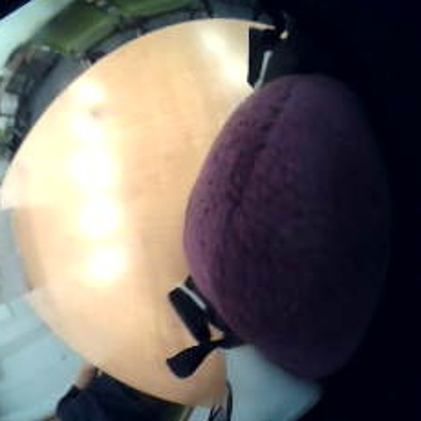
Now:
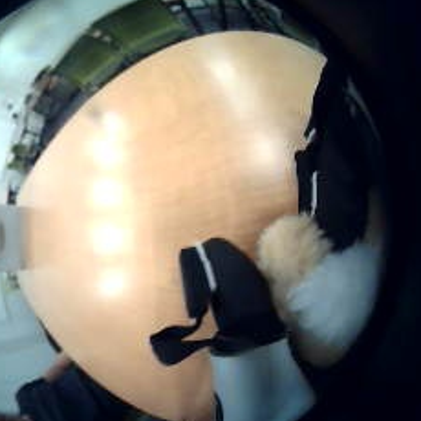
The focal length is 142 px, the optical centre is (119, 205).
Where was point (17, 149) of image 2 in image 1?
out of view
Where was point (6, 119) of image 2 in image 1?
out of view
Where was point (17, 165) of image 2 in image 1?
out of view
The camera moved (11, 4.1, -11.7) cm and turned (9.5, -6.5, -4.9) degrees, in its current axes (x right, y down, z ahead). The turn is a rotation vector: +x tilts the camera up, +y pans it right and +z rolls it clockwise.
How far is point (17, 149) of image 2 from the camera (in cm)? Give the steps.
In image 1: out of view, so can't triangulate
Depth ~ 229.1 cm
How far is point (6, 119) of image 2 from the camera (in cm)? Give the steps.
In image 1: out of view, so can't triangulate
Depth ~ 270.2 cm
